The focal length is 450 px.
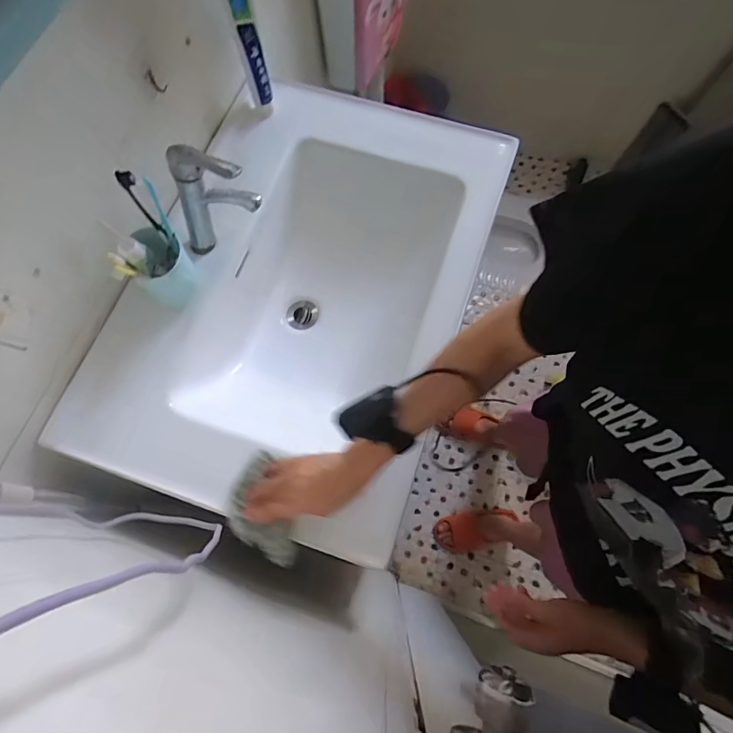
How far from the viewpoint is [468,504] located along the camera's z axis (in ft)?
4.352

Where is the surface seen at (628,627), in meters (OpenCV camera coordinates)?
(0.252, 0.250, 0.430)

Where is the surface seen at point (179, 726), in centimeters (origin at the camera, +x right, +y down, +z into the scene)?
(-20.4, 39.2, 48.8)

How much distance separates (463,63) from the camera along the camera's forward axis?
139.3cm

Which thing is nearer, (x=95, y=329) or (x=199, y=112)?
(x=95, y=329)

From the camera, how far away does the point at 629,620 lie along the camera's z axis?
433 mm

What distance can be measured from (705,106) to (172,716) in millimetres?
2036

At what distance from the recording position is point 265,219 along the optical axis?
87.2 centimetres

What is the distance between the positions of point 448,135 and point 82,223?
579mm

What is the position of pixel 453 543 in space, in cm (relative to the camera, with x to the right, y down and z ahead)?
(25.0, 50.9, 128.6)

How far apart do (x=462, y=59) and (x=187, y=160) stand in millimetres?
1183

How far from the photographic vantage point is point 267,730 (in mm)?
521

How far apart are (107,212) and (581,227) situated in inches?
22.36

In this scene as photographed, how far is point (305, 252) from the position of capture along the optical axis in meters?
0.904

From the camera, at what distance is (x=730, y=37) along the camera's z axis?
1.258 metres

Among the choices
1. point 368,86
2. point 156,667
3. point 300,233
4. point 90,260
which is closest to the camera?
point 156,667

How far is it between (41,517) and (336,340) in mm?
532

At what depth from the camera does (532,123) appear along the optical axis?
1.585 meters

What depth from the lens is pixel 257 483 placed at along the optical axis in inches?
22.04

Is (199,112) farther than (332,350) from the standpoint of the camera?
No

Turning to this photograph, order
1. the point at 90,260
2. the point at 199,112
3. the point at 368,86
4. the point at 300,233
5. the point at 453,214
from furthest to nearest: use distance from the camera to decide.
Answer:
the point at 368,86 → the point at 300,233 → the point at 453,214 → the point at 199,112 → the point at 90,260

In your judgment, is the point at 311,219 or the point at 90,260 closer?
the point at 90,260

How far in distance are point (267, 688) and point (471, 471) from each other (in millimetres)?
930
